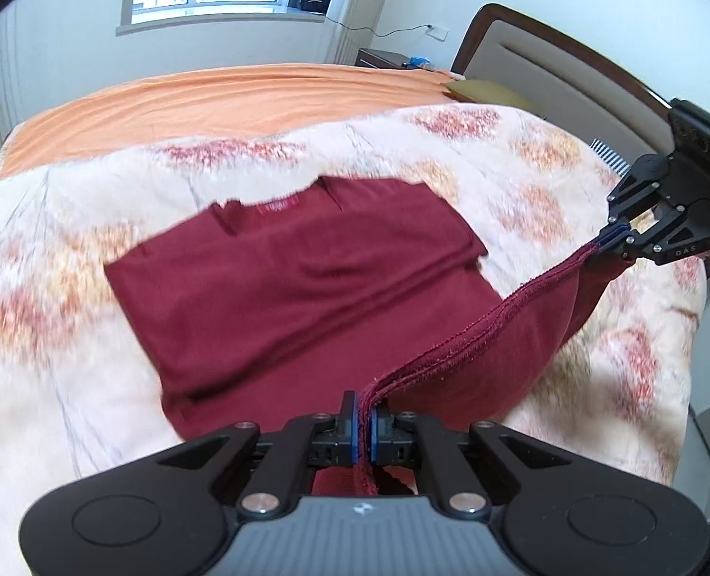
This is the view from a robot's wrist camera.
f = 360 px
Can you tell me whether the brown headboard located at (551,62) or the fluffy blanket located at (76,280) is closer to the camera?
The fluffy blanket is closer to the camera.
farther from camera: the dark red shirt located at (312,289) or the orange sheet located at (228,104)?
I think the orange sheet.
What's the depth to the spot at (69,247) in mm?
It's roughly 282 mm from the lens.
what is distance between the spot at (508,261) and the dark red shirt located at (312,289)
Answer in mm.
roughly 315 mm
Which one's further back, the spot at (335,460) or the spot at (143,110)?
The spot at (143,110), it's more distant.
Estimate how far from the lens the spot at (321,408) is. Answer in mm.
Looks like 288 mm.
what is distance of the spot at (604,133) to the camera
Answer in mm.
It's about 1288 mm away.
